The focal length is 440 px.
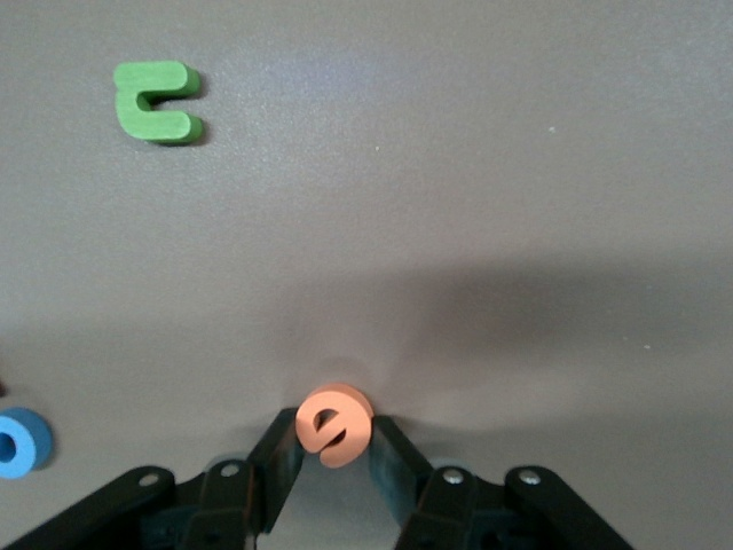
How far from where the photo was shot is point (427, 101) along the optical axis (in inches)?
5.35

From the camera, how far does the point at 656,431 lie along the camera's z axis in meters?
0.142

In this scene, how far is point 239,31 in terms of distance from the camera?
139 mm

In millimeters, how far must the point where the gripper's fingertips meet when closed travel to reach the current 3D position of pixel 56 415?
107

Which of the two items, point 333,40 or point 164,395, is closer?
point 333,40

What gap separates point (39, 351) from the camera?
0.162 m

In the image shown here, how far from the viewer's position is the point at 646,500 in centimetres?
14.6

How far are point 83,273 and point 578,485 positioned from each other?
18.7cm

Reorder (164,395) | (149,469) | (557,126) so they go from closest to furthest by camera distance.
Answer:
(149,469)
(557,126)
(164,395)

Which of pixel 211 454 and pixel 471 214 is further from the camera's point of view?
pixel 211 454

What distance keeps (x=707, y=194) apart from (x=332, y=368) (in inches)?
5.05

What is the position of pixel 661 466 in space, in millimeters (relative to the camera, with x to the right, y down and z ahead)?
(96, 62, 144)

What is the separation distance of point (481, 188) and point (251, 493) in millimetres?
107

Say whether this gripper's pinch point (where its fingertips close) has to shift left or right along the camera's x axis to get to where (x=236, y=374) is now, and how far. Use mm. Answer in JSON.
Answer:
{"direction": "left", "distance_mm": 36}

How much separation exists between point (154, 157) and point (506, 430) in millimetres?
149

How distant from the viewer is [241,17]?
139 millimetres

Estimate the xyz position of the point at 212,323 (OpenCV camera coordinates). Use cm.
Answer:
(-5.4, 1.6, 15.4)

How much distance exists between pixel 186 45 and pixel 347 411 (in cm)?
13.0

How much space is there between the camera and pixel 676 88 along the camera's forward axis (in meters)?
0.128

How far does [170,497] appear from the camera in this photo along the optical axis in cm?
10.6

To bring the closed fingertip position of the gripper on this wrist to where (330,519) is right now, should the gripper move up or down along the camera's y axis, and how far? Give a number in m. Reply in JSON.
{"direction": "down", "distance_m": 0.028}

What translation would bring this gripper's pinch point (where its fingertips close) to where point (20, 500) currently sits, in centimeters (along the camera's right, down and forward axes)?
(-12.6, 2.7, 0.8)

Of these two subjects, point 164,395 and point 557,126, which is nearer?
point 557,126

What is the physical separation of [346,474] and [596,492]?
8.5 cm

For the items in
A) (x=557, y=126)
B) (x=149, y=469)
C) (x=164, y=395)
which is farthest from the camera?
(x=164, y=395)

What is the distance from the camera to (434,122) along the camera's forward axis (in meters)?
0.137

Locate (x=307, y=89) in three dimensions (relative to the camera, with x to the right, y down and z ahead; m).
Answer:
(-0.020, -0.059, 0.139)
